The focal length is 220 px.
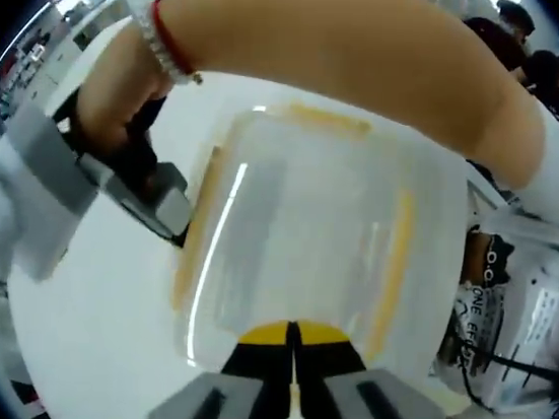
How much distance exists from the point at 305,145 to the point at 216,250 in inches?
5.85

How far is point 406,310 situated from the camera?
0.188 meters

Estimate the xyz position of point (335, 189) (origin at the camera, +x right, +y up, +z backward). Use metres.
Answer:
(0.058, 0.022, -0.219)

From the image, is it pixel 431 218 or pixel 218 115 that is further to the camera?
pixel 218 115

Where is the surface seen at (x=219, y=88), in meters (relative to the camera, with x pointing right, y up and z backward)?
(-0.085, 0.170, -0.257)

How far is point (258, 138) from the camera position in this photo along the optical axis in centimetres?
23.6

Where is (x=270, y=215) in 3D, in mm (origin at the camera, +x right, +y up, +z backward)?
(-9, -6, -217)

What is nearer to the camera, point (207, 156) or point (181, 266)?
point (181, 266)

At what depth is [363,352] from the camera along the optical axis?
0.596 ft

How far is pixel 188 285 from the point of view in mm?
206

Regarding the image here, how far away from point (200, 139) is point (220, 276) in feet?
0.533

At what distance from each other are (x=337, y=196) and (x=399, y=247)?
89 mm

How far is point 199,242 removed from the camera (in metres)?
0.215

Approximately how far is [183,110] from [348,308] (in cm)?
32.2

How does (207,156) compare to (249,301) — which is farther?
(207,156)

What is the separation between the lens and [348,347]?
71mm

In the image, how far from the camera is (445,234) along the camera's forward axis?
20.3 centimetres

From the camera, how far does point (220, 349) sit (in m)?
0.190

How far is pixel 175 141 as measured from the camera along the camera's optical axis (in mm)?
243

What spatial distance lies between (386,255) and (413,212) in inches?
2.41

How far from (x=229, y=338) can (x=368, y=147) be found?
26.4 centimetres
